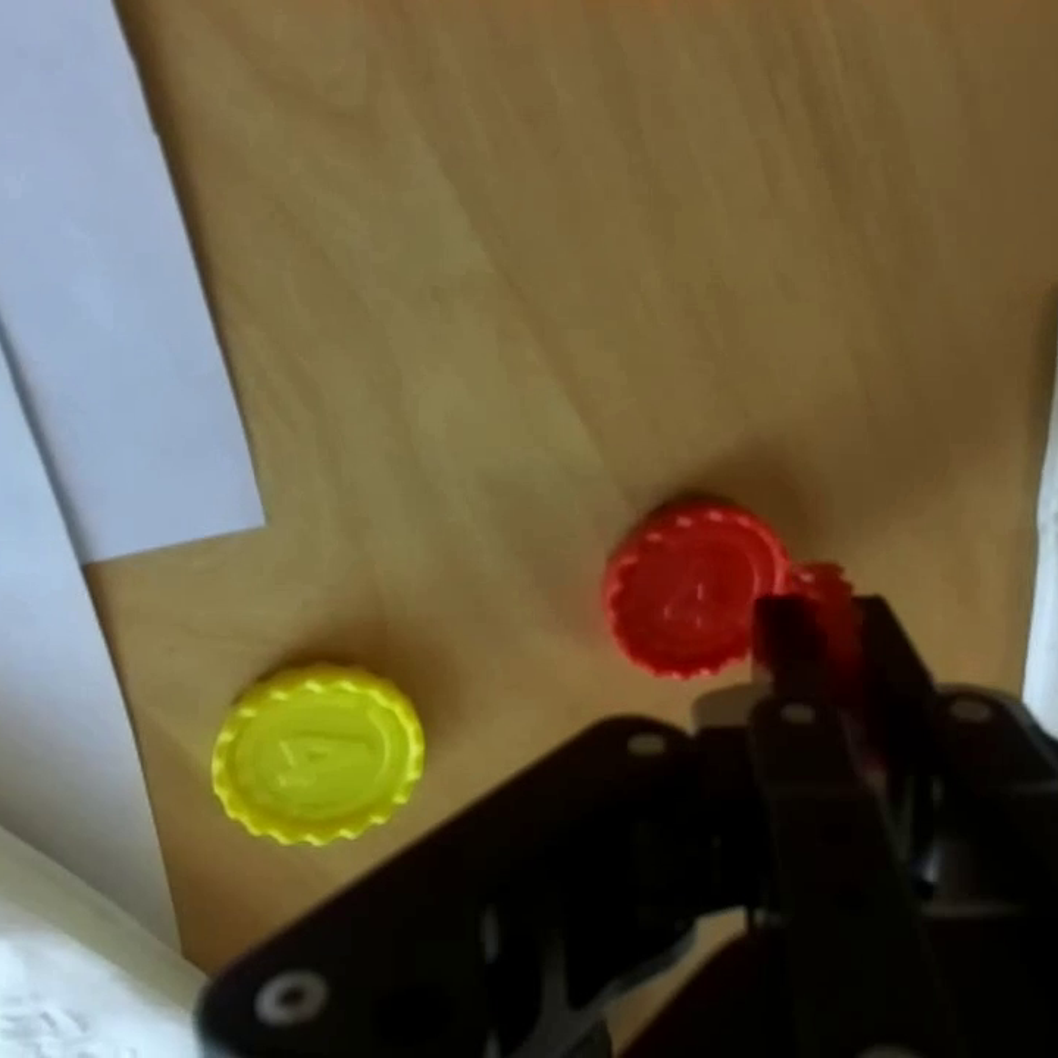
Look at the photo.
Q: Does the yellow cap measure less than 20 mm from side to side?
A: No
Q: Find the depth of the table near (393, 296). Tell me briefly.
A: Looks like 143 mm.
